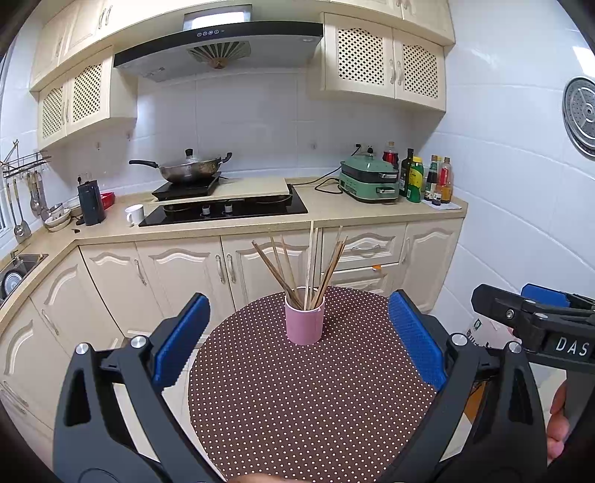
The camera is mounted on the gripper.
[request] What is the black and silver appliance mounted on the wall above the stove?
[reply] It is a range hood.
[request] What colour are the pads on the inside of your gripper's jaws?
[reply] Bright blue
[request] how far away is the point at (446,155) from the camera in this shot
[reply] 109.2 centimeters.
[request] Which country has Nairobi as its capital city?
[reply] Nairobi is the capital of Kenya.
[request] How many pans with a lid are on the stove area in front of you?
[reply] There is one pan with a lid.
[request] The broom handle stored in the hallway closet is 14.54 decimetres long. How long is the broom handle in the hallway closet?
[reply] 14.54 decimetres
